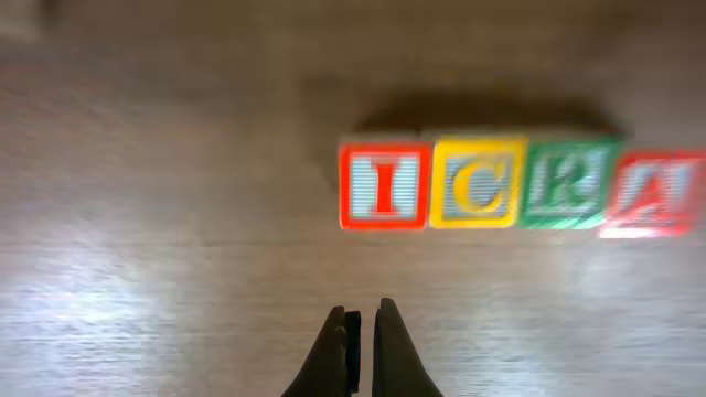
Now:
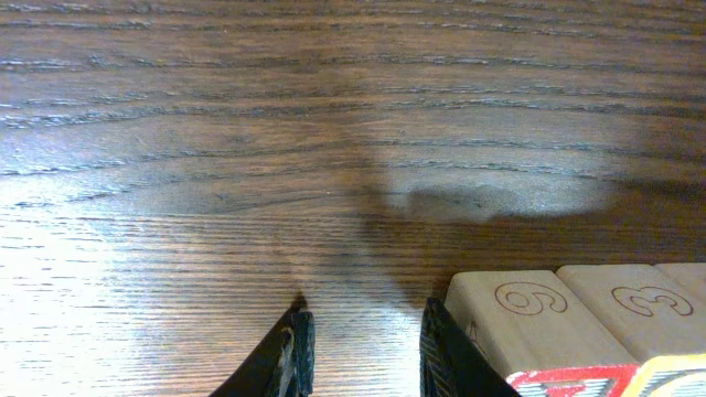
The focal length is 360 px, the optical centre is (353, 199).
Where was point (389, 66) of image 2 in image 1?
out of view
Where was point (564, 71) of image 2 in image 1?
out of view
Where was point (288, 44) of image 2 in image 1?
out of view
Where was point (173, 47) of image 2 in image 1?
out of view
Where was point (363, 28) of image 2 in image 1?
out of view
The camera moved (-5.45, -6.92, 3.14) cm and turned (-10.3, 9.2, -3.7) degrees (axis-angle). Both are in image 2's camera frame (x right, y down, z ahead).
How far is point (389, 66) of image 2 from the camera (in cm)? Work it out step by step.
Same point in image 1: out of view, so can't triangulate
Estimated depth ≈ 6.9 cm
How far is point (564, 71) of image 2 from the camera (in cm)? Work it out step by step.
Same point in image 1: out of view, so can't triangulate
Estimated depth ≈ 7.3 cm
